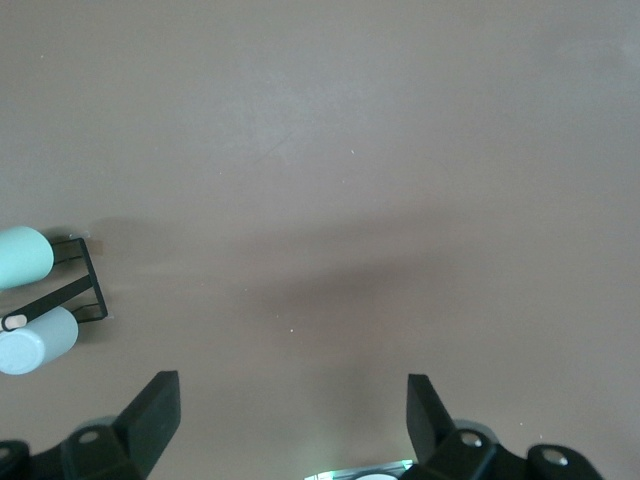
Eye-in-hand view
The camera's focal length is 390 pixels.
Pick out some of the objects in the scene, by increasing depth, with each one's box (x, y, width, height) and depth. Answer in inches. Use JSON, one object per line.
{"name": "light blue bottle", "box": [0, 226, 54, 64], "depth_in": 18.3}
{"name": "light blue bottle", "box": [0, 307, 79, 68], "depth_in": 18.6}
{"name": "black metal rack", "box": [0, 238, 108, 94], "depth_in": 23.0}

